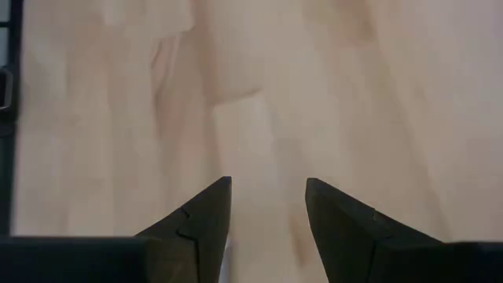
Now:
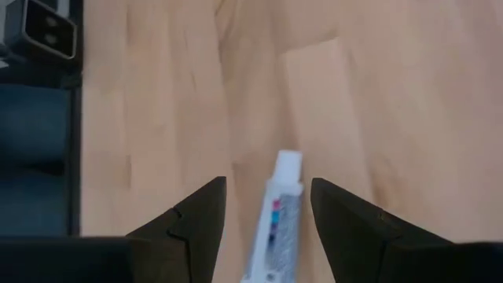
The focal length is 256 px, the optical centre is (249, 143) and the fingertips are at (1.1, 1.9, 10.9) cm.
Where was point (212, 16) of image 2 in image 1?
[148, 70]
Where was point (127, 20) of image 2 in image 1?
[67, 69]
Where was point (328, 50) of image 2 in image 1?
[254, 104]
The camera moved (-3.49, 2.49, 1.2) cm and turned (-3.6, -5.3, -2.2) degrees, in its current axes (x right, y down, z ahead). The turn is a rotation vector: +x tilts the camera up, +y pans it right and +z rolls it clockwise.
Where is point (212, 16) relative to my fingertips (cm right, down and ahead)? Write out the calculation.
Match in image 1: (148, 70)
Lens distortion: small
Without the rotation = (148, 70) rotated by (3.6, 5.3, 2.2) degrees = (176, 51)
Disparity in x = 176 - 212 = -36 px
Pixels from centre = 176 - 249 = -73 px
Depth = (focal length * move right - pixels from centre * move ahead) / disparity = (256 * (-3.49) - (-73) * 1.2) / (-36) = (-893.44 - (-87.6)) / (-36) = -805.84 / (-36) = 22.4 cm
Right of the camera = (x - centre x) * depth / focal length = (212 - 249) * 22.4 / 256 = -3.2 cm
Down from the camera = (y - centre y) * depth / focal length = (16 - 143) * 22.4 / 256 = -11.1 cm
Offset = (right, down, depth) - fingertips = (-3.2, -11.1, 22.4) - (1.1, 1.9, 10.9) = (-4.3, -13.0, 11.5) cm
Is that point where the fingertips would close? no
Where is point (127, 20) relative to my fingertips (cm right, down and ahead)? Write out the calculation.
Match in image 1: (67, 69)
Lens distortion: small
Without the rotation = (67, 69) rotated by (3.6, 5.3, 2.2) degrees = (100, 50)
Disparity in y = 50 - 20 = 30 px
Pixels from centre = 50 - 143 = -93 px
Depth = (focal length * move down - pixels from centre * move ahead) / disparity = (256 * 2.49 - (-93) * 1.2) / 30 = (637.44 - (-111.6)) / 30 = 749.04 / 30 = 25.0 cm
Right of the camera ≈ -12.0 cm
Down from the camera ≈ -12.2 cm
Offset = (right, down, depth) - fingertips = (-12.0, -12.2, 25.0) - (1.1, 1.9, 10.9) = (-13.1, -14.1, 14.1) cm
Is that point where the fingertips would close? no
